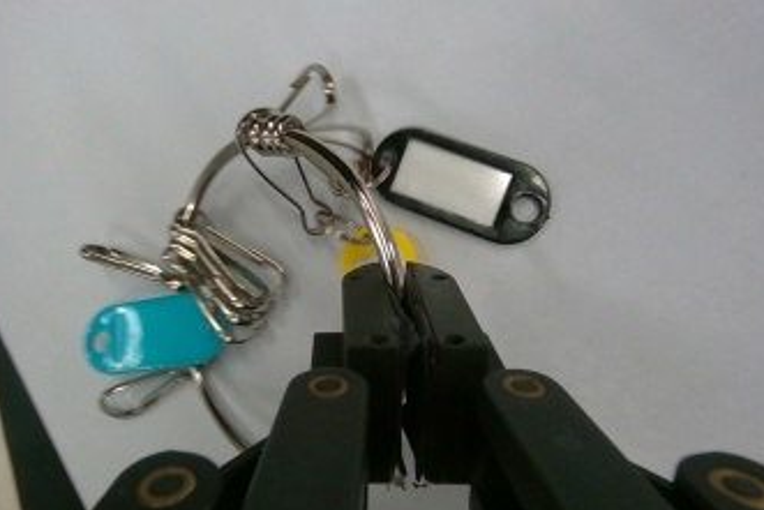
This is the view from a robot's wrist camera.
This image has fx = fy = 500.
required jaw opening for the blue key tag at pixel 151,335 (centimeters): 2.0
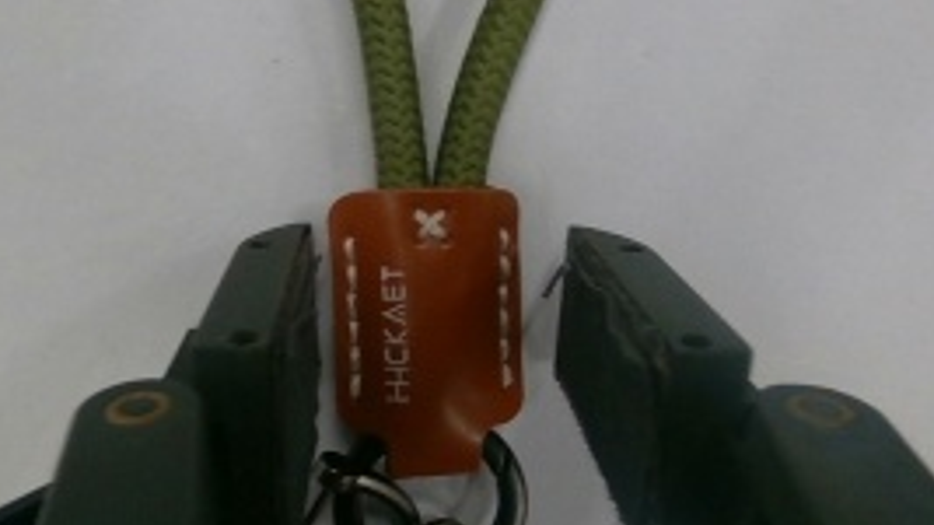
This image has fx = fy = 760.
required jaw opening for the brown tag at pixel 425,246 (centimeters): 2.2
